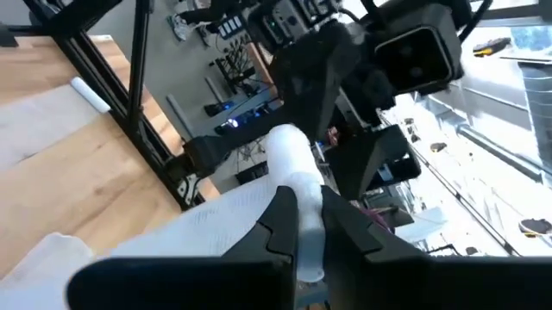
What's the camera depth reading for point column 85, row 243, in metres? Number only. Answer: 0.432
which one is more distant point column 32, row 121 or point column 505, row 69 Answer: point column 505, row 69
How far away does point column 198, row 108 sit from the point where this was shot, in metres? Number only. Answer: 2.533
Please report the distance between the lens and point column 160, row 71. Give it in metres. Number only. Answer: 2.216
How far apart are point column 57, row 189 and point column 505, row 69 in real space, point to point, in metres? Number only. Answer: 3.878
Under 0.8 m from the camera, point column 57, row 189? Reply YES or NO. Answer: YES.
